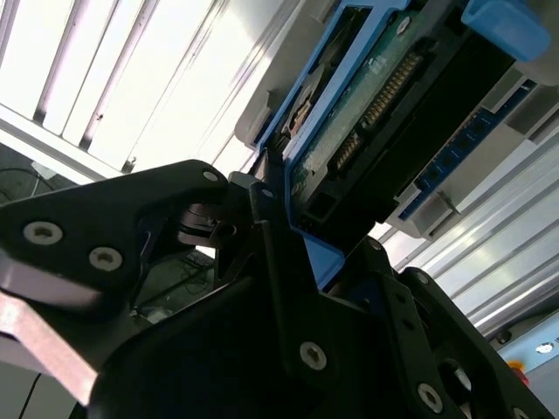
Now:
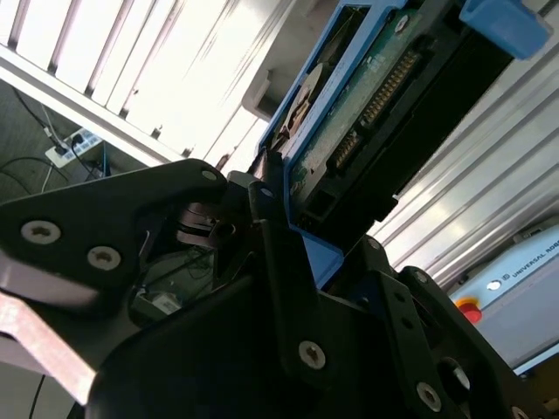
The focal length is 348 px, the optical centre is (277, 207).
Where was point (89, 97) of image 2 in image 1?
[39, 124]
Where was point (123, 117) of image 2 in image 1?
[85, 148]
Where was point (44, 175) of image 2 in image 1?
[31, 187]
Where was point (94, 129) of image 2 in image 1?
[49, 163]
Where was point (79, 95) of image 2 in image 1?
[27, 121]
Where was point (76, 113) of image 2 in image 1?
[24, 143]
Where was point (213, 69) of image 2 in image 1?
[197, 88]
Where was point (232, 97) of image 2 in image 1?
[223, 123]
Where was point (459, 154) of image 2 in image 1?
[511, 192]
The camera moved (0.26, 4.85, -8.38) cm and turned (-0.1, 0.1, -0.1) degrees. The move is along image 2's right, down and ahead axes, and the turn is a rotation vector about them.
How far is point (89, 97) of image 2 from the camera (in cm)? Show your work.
Same point in image 1: (39, 124)
Lens distortion: small
Corrected for the turn = (39, 124) rotated by (0.1, -0.1, 0.1) degrees = (38, 123)
Disparity in x = 38 − 89 = -51 px
Pixels from centre = 38 − 277 = -239 px
Depth = (focal length × move right − pixels from centre × move ahead) / disparity = (348 × 0.26 − (-239) × (-8.38)) / (-51) = (90.48 − 2002.82) / (-51) = -1912.34 / (-51) = 37.5 cm
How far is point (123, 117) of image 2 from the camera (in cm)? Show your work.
Same point in image 1: (85, 148)
Lens distortion: small
Corrected for the turn = (85, 148) rotated by (0.1, -0.1, 0.1) degrees = (84, 147)
Disparity in x = 84 − 123 = -39 px
Pixels from centre = 84 − 277 = -193 px
Depth = (focal length × move right − pixels from centre × move ahead) / disparity = (348 × 0.26 − (-193) × (-8.38)) / (-39) = (90.48 − 1617.34) / (-39) = -1526.86 / (-39) = 39.2 cm
